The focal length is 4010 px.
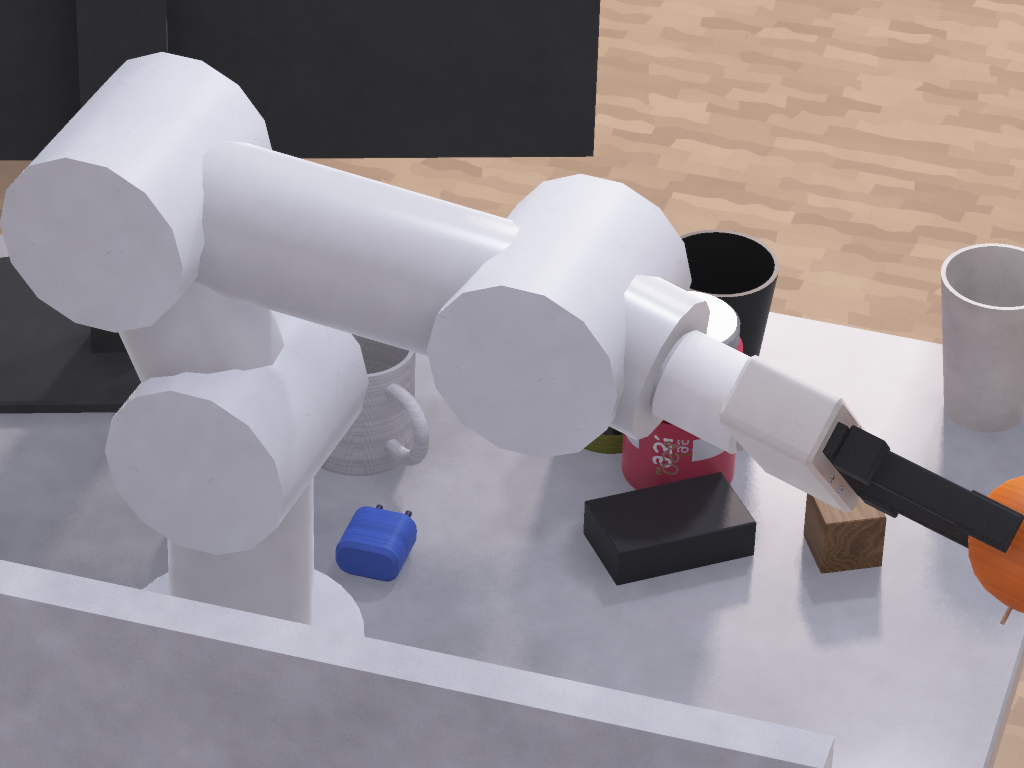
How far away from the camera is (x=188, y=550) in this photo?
7.529ft

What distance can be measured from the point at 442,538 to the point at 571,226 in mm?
377

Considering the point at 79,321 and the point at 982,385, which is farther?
the point at 982,385

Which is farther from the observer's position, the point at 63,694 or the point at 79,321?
the point at 79,321

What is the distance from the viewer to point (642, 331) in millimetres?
2145

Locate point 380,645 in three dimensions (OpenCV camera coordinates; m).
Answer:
(-0.052, 0.103, 1.577)

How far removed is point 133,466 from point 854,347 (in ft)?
2.026

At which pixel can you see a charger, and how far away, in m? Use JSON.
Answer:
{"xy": [376, 543], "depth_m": 2.447}

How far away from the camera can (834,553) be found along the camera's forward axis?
8.097 feet

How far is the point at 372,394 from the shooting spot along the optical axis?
2509 mm

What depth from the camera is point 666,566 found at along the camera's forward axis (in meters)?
2.467

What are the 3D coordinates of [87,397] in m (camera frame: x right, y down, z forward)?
(-0.274, 0.009, 2.589)

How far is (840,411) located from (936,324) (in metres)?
1.720

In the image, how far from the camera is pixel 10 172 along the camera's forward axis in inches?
155.70

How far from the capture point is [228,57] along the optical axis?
2.533 meters

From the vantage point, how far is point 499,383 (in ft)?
7.101

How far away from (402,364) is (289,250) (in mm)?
354

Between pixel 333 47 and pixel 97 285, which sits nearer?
pixel 97 285

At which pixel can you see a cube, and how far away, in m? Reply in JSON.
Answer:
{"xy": [844, 536], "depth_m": 2.462}
